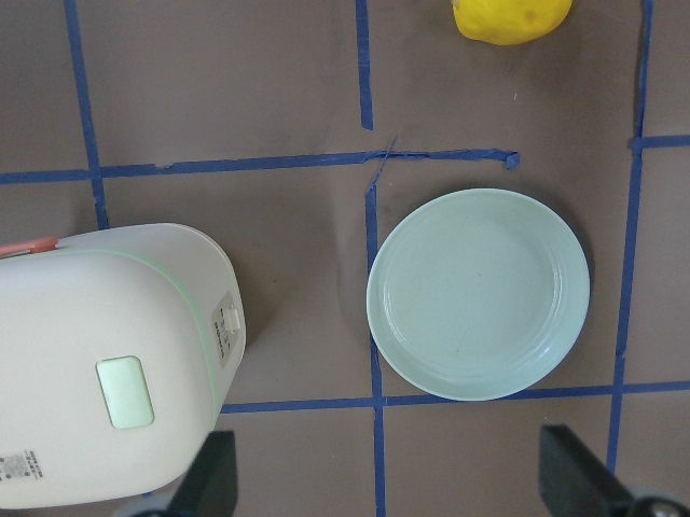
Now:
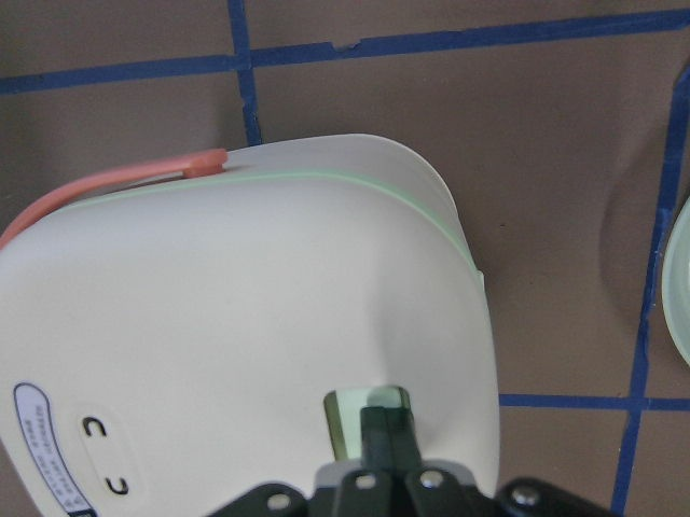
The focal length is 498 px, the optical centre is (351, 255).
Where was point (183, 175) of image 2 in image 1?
[30, 251]
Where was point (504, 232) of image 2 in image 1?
[276, 285]
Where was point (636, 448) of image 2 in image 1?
[384, 435]
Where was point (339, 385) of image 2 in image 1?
[106, 359]
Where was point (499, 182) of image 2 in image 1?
[270, 253]
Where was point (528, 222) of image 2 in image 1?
[291, 278]
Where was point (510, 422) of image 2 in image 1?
[297, 422]
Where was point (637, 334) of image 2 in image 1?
[370, 352]
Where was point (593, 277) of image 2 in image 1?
[336, 314]
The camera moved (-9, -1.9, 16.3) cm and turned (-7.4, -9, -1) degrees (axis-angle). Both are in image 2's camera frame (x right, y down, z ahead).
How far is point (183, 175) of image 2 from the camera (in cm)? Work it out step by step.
Match in image 1: (30, 251)
Lens distortion: small
With the camera's turn undone = (30, 251) rotated by (7.4, 9, 1) degrees = (130, 185)
Disparity in x = 130 - 183 = -53 px
Pixels from centre = 130 - 351 = -221 px
Depth = (focal length * move right - pixels from centre * move ahead) / disparity = (498 * (-9) - (-221) * 16.3) / (-53) = (-4482 - (-3602.3)) / (-53) = -879.7 / (-53) = 16.6 cm
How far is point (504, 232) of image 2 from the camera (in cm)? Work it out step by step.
Match in image 1: (276, 285)
Lens distortion: small
With the camera's turn undone = (276, 285) rotated by (7.4, 9, 1) degrees = (355, 220)
Disparity in x = 355 - 504 = -149 px
Pixels from centre = 355 - 351 = 4 px
Depth = (focal length * move right - pixels from centre * move ahead) / disparity = (498 * (-9) - 4 * 16.3) / (-149) = (-4482 - 65.2) / (-149) = -4547.2 / (-149) = 30.5 cm
